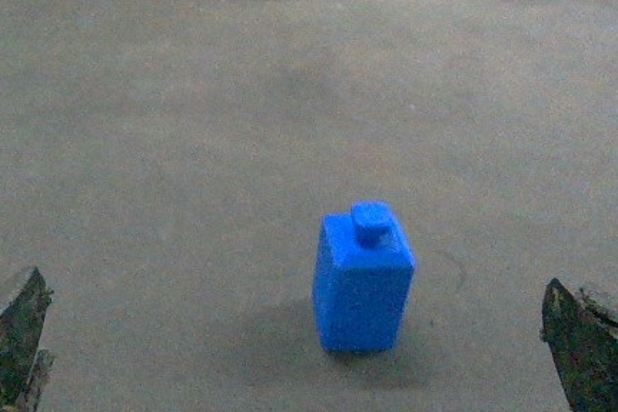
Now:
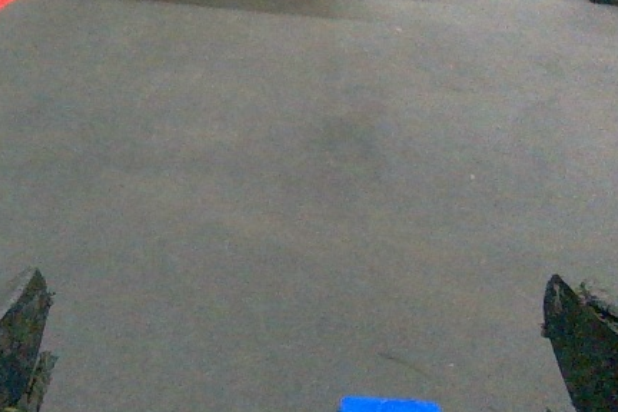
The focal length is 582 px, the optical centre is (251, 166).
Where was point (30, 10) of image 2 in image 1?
[0, 3]
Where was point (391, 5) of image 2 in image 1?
out of view
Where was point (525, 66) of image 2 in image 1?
[451, 29]
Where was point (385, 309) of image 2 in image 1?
[349, 195]
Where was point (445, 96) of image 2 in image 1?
[385, 53]
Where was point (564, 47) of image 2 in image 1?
[483, 15]
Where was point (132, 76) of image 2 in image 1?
[106, 49]
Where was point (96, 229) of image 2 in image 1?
[97, 156]
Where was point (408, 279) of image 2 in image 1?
[365, 175]
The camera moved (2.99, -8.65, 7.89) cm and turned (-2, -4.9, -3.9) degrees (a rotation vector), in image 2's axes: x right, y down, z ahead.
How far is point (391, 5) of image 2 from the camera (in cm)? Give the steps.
Same point in image 1: out of view, so can't triangulate
Depth ≈ 101.2 cm
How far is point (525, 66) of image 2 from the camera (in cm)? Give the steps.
Same point in image 1: (451, 29)
Lens distortion: small
Without the rotation = (451, 29) rotated by (2, 4.9, 3.9) degrees = (521, 18)
Disparity in y = 18 − 66 = -48 px
Pixels from centre = 18 − 166 = -148 px
Depth = (focal length × move down − pixels from centre × move ahead) / disparity = (582 × (-8.65) − (-148) × 7.89) / (-48) = (-5034.3 − (-1167.72)) / (-48) = -3866.58 / (-48) = 80.6 cm
